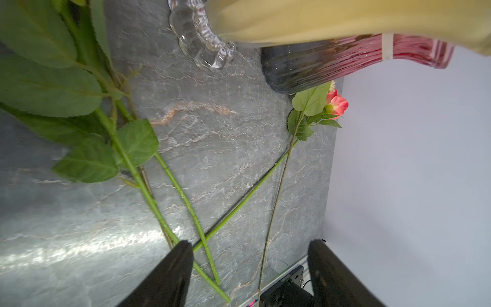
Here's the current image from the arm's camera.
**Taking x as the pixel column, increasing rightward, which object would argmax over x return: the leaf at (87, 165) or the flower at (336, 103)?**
the flower

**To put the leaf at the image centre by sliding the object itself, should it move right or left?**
right

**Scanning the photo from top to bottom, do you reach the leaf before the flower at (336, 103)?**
no

